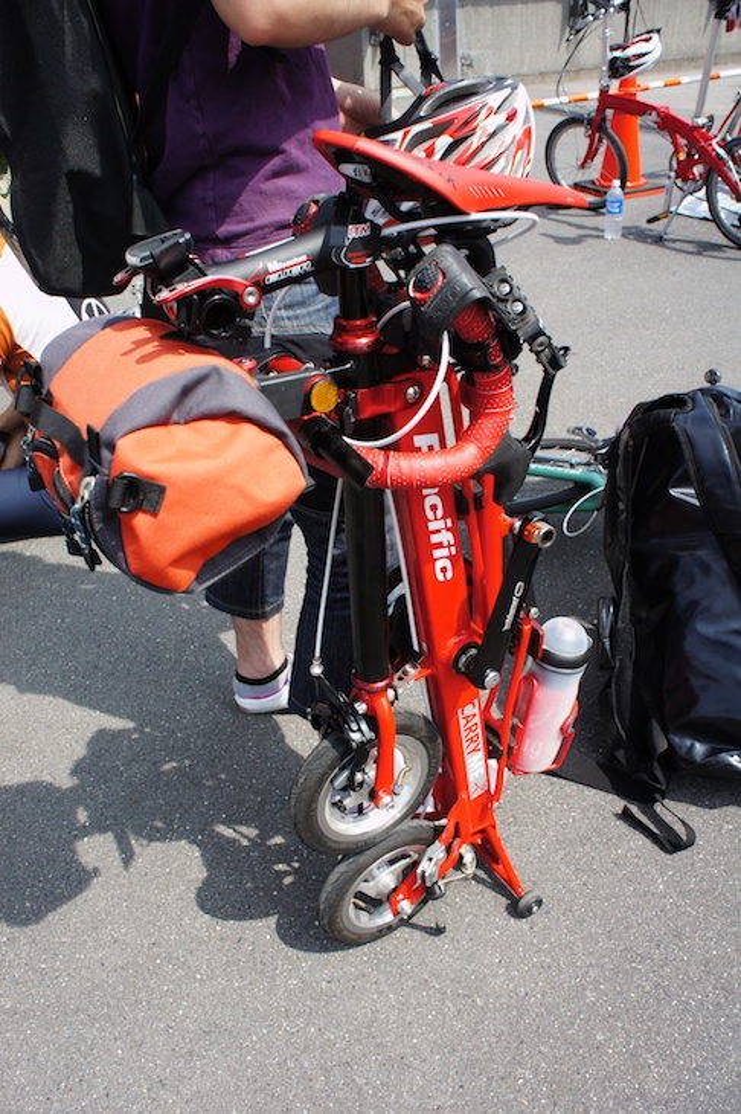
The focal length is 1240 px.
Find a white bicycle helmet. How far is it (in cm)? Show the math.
Pixel: (467, 125)
Endpoints: (368, 128), (534, 125)
Span in pixels = sqrt((534 - 368)^2 + (128 - 125)^2) = 166 px
Actual span ≈ 17.4 cm
Depth = focal length * actual span / span in pixels = 1240 * 17.4 / 166 = 130.0 cm
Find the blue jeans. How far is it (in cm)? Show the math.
Pixel: (313, 525)
Endpoints: (301, 287), (301, 714)
Span in pixels = 714 - 287 = 427 px
Actual span ≈ 63.5 cm
Depth = focal length * actual span / span in pixels = 1240 * 63.5 / 427 = 184.4 cm
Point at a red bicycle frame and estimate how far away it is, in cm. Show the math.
Pixel: (413, 475)
Endpoints: (359, 139), (523, 914)
Span in pixels = sqrt((523 - 359)^2 + (914 - 139)^2) = 792 px
Actual span ≈ 90.8 cm
Depth = focal length * actual span / span in pixels = 1240 * 90.8 / 792 = 142.2 cm
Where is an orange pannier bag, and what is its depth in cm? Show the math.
Pixel: (157, 452)
Endpoints: (44, 351), (261, 547)
Span in pixels = sqrt((261 - 44)^2 + (547 - 351)^2) = 292 px
Actual span ≈ 29.4 cm
Depth = focal length * actual span / span in pixels = 1240 * 29.4 / 292 = 124.8 cm
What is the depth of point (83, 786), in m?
2.12
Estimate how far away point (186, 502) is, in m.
1.23
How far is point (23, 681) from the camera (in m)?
2.41
